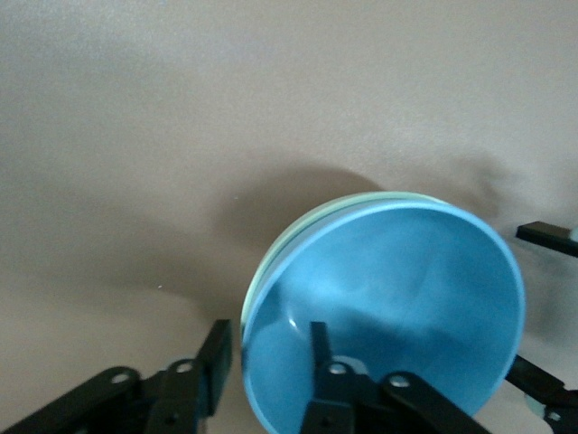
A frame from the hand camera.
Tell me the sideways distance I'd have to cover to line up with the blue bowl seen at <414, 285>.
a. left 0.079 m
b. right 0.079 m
b. right 0.079 m
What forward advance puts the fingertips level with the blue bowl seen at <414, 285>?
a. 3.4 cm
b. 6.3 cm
a. 3.4 cm
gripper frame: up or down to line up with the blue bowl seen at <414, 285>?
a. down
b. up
b. up
